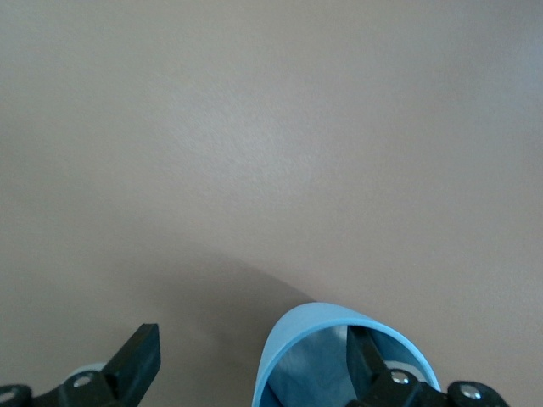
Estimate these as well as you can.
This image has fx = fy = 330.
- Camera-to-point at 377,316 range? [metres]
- Its depth is about 0.238m.
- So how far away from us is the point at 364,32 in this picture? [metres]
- The depth is 0.243m.
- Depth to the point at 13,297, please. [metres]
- 0.229m or so.
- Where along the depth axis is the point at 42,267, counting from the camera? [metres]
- It's 0.230m away.
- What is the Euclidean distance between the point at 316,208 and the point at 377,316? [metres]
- Best guess: 0.091m.
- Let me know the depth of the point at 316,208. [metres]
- Somewhere near 0.238m.
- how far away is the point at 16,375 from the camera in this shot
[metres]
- Maybe 0.228m.
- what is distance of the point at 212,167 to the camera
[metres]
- Looks like 0.236m.
